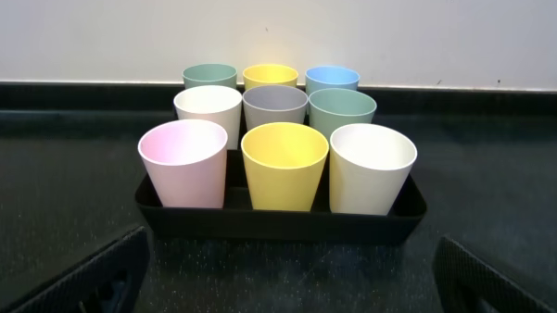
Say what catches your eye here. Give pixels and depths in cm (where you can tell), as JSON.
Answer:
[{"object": "yellow cup", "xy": [284, 164]}, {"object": "black tray", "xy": [282, 223], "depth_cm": 26.4}, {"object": "white cup", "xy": [372, 169], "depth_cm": 23.5}, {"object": "pink cup", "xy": [184, 162]}]

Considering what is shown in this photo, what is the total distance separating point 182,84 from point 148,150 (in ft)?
0.782

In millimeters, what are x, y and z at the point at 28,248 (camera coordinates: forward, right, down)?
(264, -224, 83)

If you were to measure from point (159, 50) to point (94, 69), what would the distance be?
0.365 feet

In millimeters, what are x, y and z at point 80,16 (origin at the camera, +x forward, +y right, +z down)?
(417, -281, -199)

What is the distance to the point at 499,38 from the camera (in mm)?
461

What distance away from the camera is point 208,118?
312 mm

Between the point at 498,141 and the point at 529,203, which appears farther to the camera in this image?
the point at 498,141

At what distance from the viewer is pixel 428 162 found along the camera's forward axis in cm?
39.9

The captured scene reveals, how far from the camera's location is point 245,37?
43.9cm

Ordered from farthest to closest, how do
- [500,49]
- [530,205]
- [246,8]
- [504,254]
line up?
1. [500,49]
2. [246,8]
3. [530,205]
4. [504,254]

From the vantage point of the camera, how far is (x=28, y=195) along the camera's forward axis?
1.052ft

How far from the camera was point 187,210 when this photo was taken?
0.833ft

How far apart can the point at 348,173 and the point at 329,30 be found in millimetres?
277

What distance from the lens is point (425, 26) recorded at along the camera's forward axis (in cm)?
44.4

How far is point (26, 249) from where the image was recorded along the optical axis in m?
0.263

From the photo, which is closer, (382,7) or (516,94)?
(382,7)

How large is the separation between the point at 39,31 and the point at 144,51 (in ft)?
0.483
